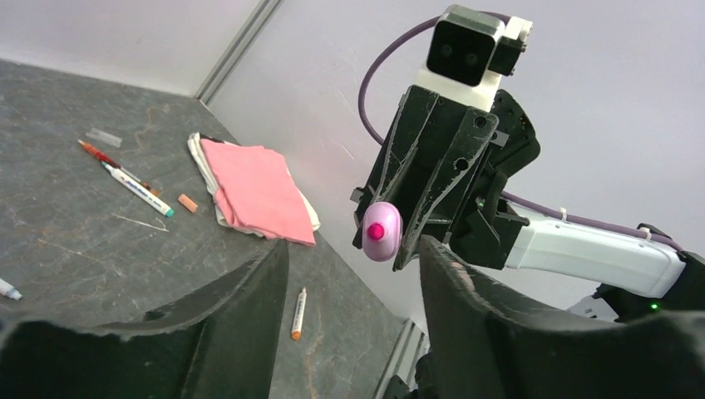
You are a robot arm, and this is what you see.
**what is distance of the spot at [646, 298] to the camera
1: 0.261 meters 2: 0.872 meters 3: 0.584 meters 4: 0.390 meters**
4

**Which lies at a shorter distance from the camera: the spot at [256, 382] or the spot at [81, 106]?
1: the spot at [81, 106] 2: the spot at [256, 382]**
2

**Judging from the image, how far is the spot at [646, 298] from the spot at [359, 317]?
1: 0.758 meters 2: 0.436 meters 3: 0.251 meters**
2

